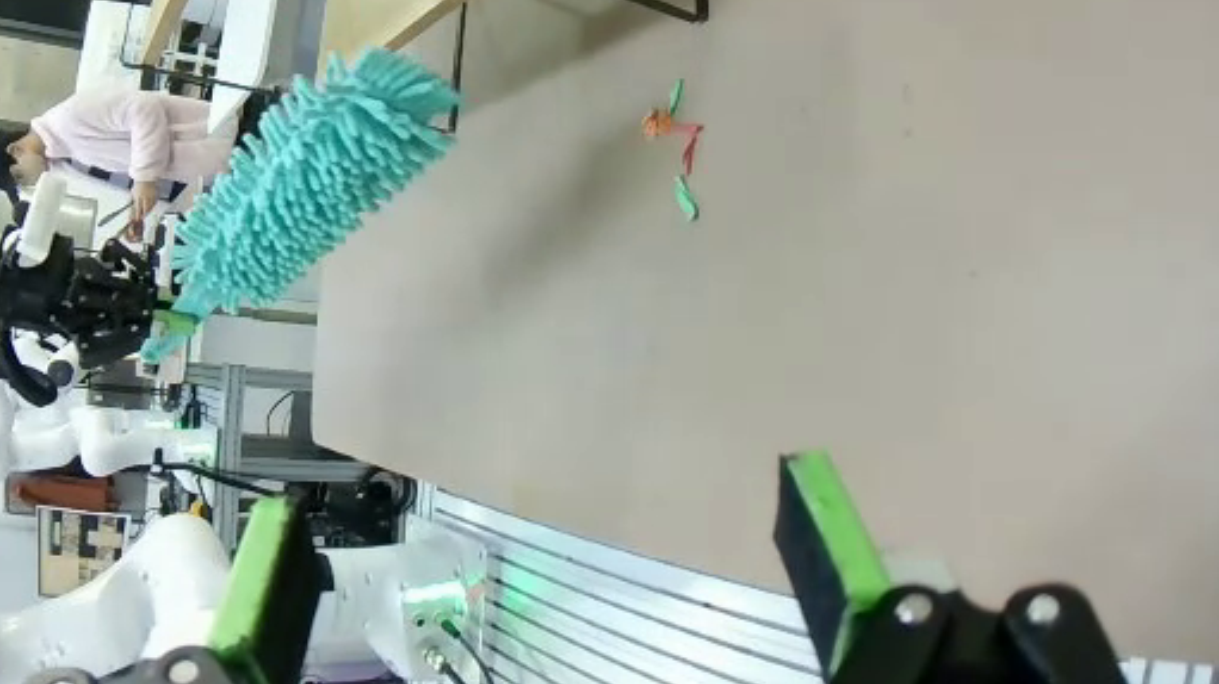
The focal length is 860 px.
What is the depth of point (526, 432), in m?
0.73
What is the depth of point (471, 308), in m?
0.85
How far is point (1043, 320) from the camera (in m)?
0.35
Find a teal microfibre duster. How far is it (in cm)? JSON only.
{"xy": [351, 139], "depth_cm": 55.9}
